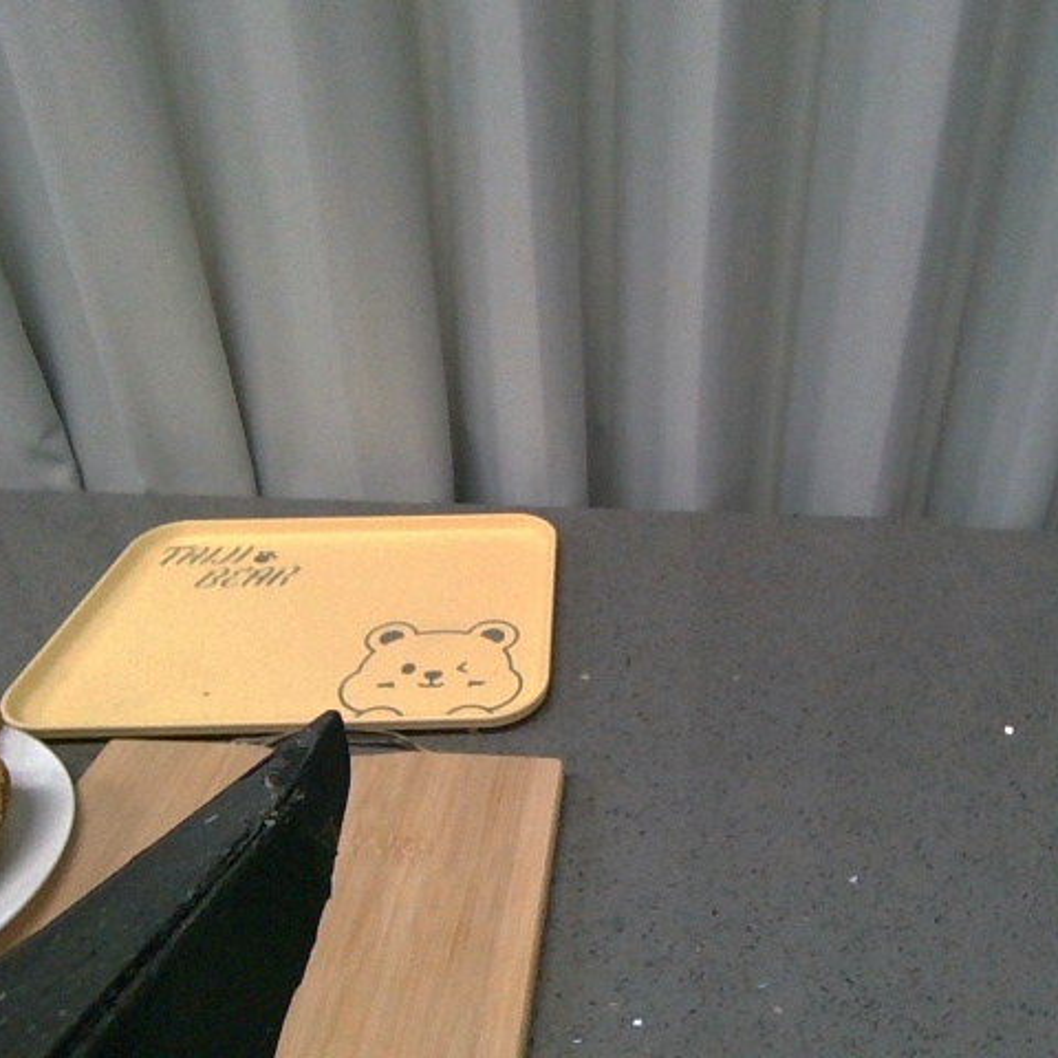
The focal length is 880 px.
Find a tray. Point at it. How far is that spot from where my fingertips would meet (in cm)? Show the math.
Where the fingertips would meet: at (687, 737), depth ~ 10.0 cm
Tray: at (243, 627), depth ~ 57.5 cm
Ahead = object depth - fingertip depth = 57.5 - 10.0 = 47.5 cm
Right of the fingertips ~ -25.4 cm
Down from the fingertips ~ 3.5 cm
Total distance = sqrt(ahead**2 + right**2 + down**2) = sqrt(47.5**2 + (-25.4)**2 + 3.5**2) = 54.0 cm
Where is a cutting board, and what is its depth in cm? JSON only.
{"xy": [424, 964], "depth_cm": 34.4}
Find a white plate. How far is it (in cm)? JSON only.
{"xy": [36, 825], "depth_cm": 41.7}
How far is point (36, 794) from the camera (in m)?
0.430
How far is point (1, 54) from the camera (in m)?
0.566
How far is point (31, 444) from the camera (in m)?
0.723
